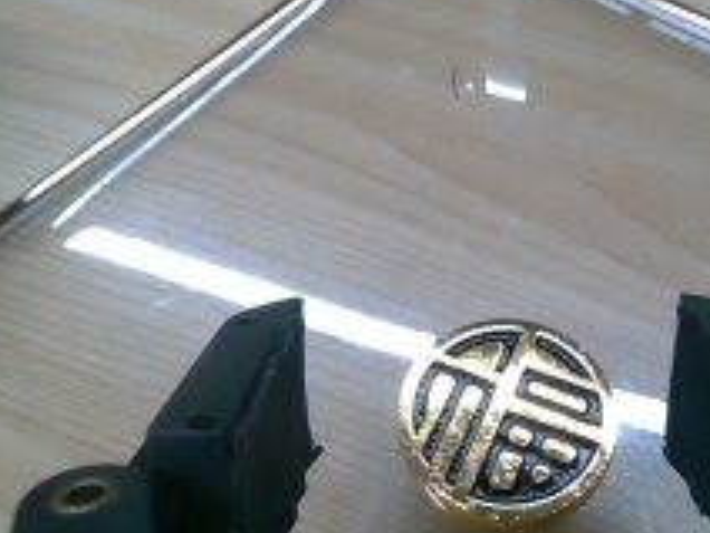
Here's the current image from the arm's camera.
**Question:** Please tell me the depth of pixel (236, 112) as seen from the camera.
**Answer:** around 191 millimeters

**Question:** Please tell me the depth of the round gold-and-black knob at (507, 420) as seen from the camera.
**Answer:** around 106 millimeters

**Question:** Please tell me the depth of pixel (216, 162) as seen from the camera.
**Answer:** around 182 millimeters

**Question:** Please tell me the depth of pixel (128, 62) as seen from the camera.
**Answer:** around 207 millimeters

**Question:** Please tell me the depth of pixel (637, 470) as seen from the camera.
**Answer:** around 127 millimeters

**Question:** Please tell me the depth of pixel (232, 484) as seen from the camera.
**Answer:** around 69 millimeters

